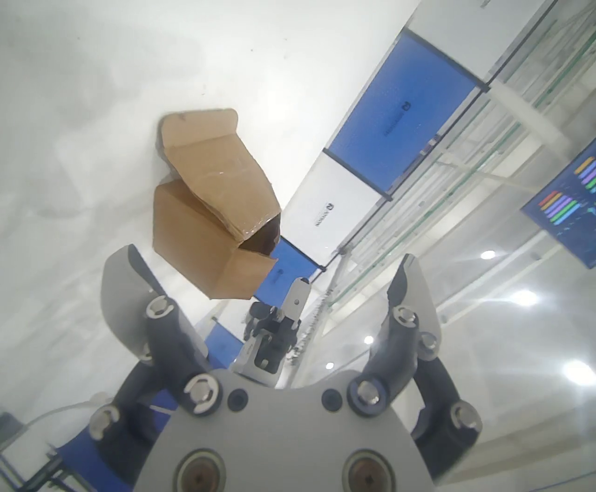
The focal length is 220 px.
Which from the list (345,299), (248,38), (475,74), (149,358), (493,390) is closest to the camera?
(149,358)

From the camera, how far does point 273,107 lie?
23.7cm

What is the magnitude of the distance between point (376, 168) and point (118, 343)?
2.89 meters

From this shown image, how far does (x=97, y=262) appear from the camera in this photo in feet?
0.56

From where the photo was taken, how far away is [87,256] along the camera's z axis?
0.16 meters

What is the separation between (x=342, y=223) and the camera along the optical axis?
3.05 m

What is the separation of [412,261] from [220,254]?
0.14 meters

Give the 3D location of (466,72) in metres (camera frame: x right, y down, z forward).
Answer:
(1.772, -1.726, 2.052)

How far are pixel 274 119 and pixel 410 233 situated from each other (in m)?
5.83

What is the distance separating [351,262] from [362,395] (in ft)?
21.78

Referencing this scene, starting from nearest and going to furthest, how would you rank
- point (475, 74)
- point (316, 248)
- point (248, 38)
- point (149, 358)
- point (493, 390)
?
point (149, 358), point (248, 38), point (475, 74), point (316, 248), point (493, 390)

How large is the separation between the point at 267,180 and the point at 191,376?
17.5cm

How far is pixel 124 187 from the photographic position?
0.15 metres

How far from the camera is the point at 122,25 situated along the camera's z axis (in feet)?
0.28

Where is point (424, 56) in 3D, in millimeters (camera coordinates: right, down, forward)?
(1415, -1980, 2178)

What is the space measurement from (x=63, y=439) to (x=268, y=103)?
25.75 inches

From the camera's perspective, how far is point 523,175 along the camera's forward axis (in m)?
3.71

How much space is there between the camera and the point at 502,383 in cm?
372.7

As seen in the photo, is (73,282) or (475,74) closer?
(73,282)

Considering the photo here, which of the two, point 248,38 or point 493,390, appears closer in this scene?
point 248,38

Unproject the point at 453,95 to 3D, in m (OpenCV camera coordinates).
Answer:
(1.686, -1.543, 2.157)

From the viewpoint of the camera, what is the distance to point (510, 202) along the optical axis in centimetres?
383.4

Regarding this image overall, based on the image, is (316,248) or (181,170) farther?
(316,248)
